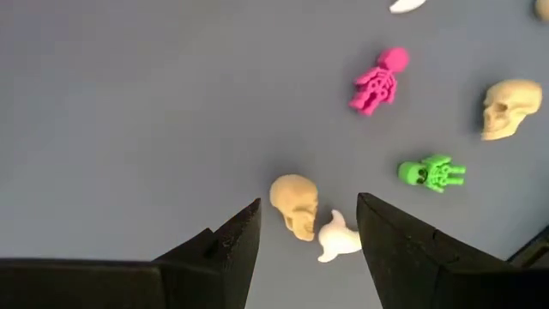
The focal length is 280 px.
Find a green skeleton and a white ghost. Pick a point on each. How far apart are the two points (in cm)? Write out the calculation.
Green skeleton: at (432, 172), depth ≈ 14.3 cm
White ghost: at (337, 240), depth ≈ 14.2 cm
Gap across the image ≈ 6.1 cm
Depth gap = 14.3 − 14.2 = 0.1 cm
Straight-line distance = √(gap across the image² + depth gap²) = √(6.1² + 0.1²) = 6.1 cm
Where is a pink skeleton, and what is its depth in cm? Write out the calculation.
Position in the image: (380, 79)
Edges: (355, 109), (408, 55)
Apparent span = √((408 − 355)² + (109 − 55)²) = 76 px
Real span ≈ 3.5 cm
Distance from the camera = focal length × real span ÷ apparent span = 280 × 3.5 ÷ 76 = 12.9 cm
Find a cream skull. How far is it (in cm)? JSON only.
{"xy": [294, 204], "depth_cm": 12.5}
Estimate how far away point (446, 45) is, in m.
0.144
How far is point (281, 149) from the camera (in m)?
0.139
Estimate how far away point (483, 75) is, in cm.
15.1
